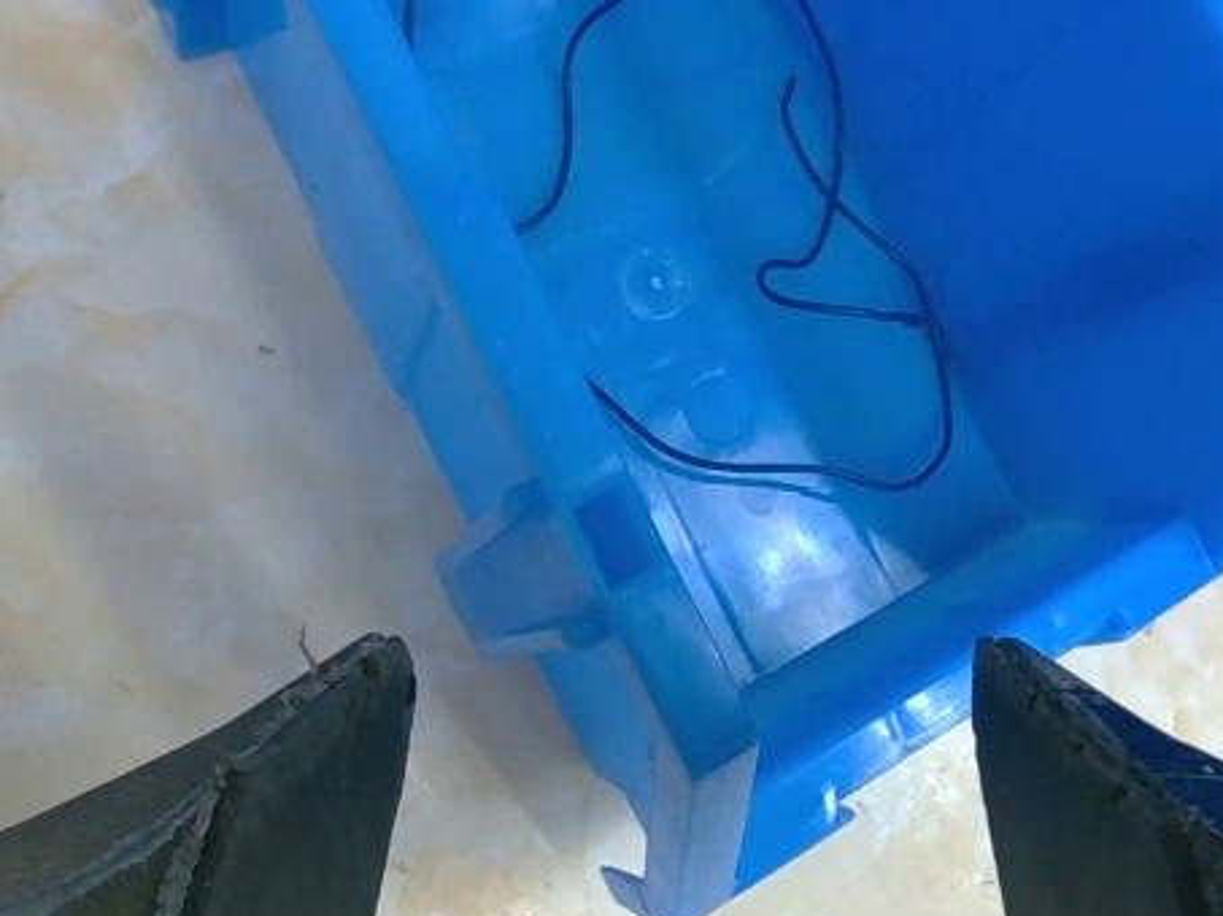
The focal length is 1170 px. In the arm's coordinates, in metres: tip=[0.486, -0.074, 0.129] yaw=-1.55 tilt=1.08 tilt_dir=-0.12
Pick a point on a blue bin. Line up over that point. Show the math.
Blue bin: at (1127, 168)
Where the gripper would land: (688, 670)
Error right in the image: about 0.094 m
Error up in the image: about 0.098 m
Image right, in the arm's axes = (cos(yaw), sin(yaw)) = (cos(-1.55), sin(-1.55)) = (0.021, -1.000)
Image up, in the arm's axes = (-sin(yaw), cos(yaw)) = (1.000, 0.021)
Move = error right * image right + error up * image up = 0.094 * (0.021, -1.000) + 0.098 * (1.000, 0.021) = (0.100, -0.092) m
Goal = tip + move = (0.486, -0.074) + (0.100, -0.092) = (0.586, -0.166) m
Distance to move = sqrt(0.100^2 + (-0.092)^2) = 0.136 m
Already lined up (within 0.02 m)? 0.136 >= 0.02, so no
